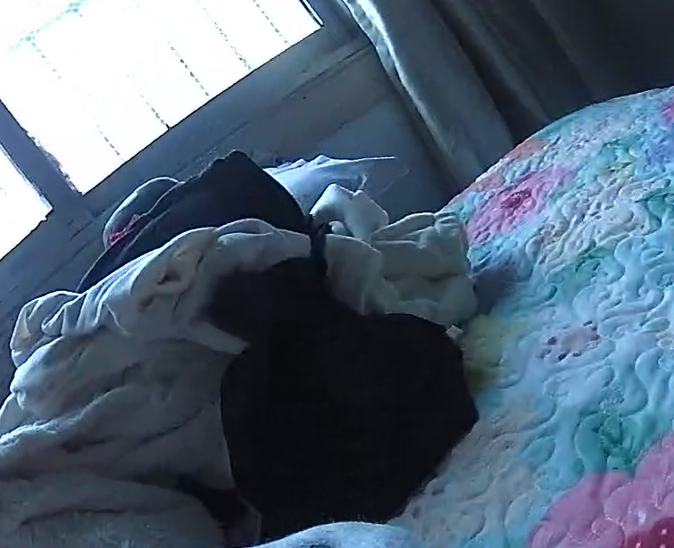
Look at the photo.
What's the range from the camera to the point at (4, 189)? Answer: 1.11 metres
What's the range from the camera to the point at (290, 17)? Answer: 1.38 metres
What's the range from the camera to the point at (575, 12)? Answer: 1.26 metres
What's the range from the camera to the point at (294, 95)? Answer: 1.31 metres
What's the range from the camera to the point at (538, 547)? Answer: 0.32 metres
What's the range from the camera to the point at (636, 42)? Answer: 1.32 metres
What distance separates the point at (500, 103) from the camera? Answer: 1.19 metres
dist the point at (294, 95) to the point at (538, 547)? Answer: 1.13 metres
